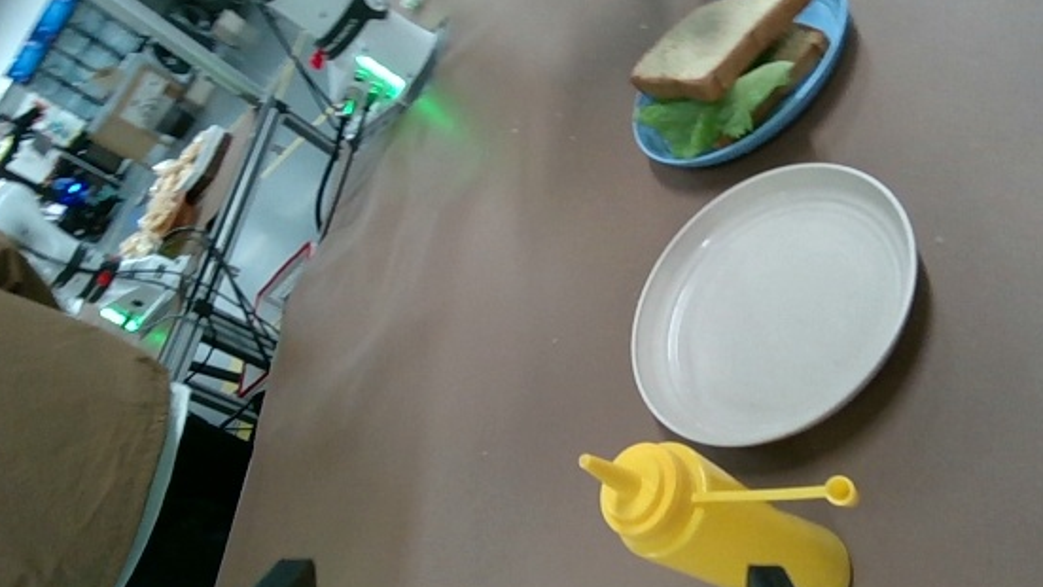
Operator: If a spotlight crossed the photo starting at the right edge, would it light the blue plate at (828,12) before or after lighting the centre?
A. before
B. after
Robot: A
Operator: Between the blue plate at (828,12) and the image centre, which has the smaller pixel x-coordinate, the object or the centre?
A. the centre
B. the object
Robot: A
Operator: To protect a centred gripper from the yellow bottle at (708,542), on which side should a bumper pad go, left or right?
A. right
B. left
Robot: A
